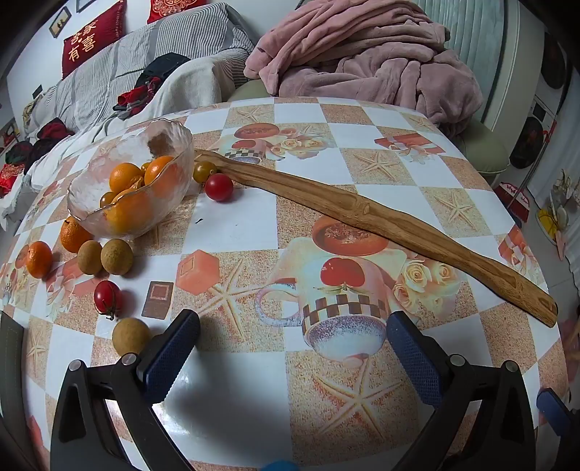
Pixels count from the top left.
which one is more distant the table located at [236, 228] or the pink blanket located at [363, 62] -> The pink blanket.
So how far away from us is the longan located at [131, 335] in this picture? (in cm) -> 8.4cm.
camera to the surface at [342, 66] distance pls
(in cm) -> 42.5cm.
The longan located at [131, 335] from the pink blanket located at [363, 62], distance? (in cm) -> 66.8cm.
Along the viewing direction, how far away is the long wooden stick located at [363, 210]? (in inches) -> 5.9in.
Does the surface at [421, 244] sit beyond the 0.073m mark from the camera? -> Yep.
